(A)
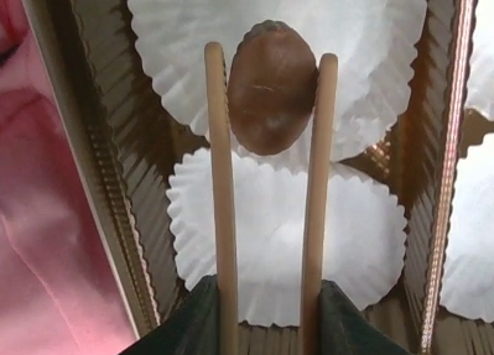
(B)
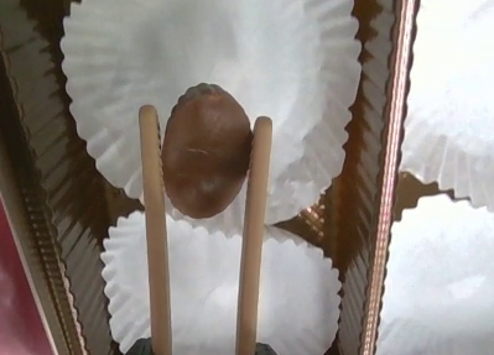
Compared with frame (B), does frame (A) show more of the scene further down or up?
Down.
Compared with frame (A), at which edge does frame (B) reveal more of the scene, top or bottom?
Top.
